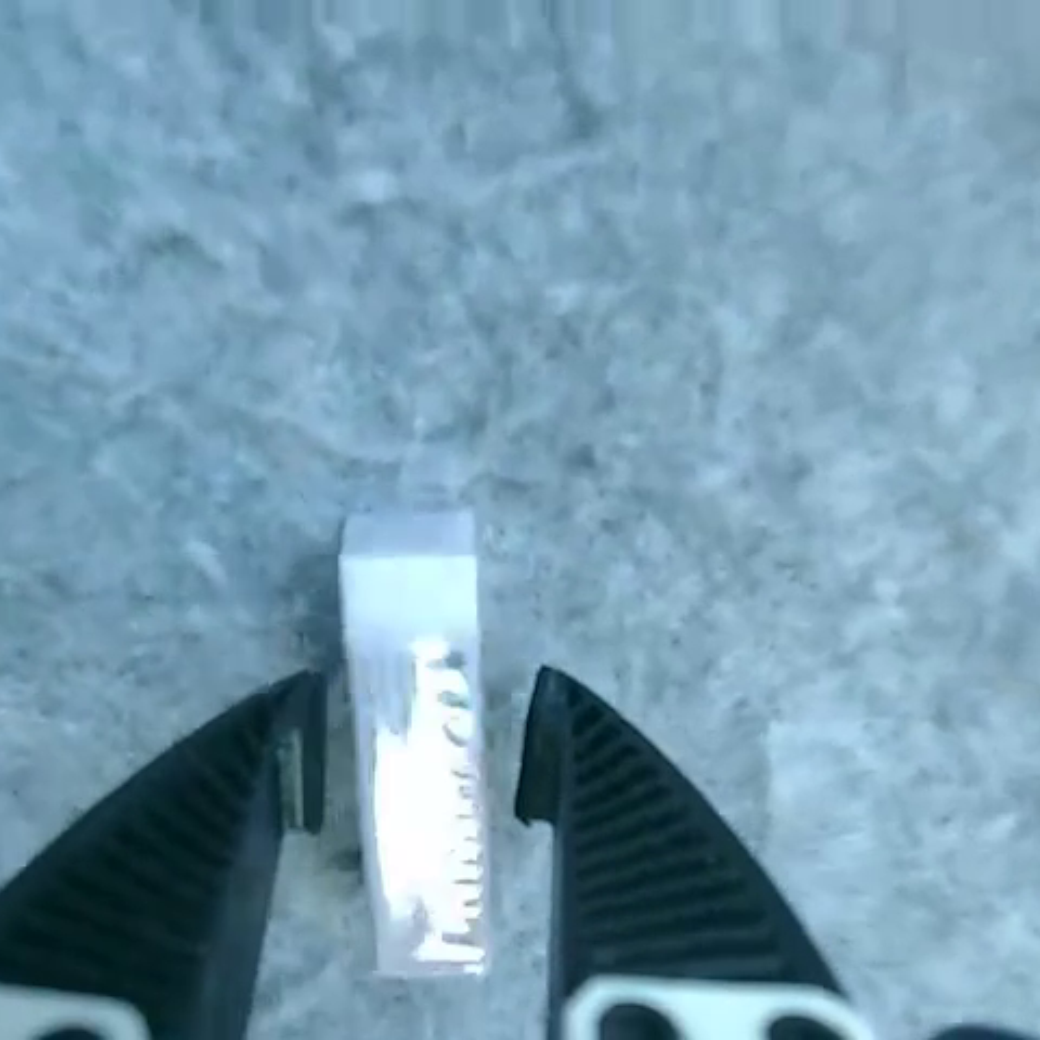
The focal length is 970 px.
Prompt: How wide is the small white rectangular block at column 412, row 822, for grasping purposes (metres)?
Response: 0.015 m

Prompt: I want to know how far the small white rectangular block at column 412, row 822 is from the camera. Give it in metres.
Response: 0.122 m

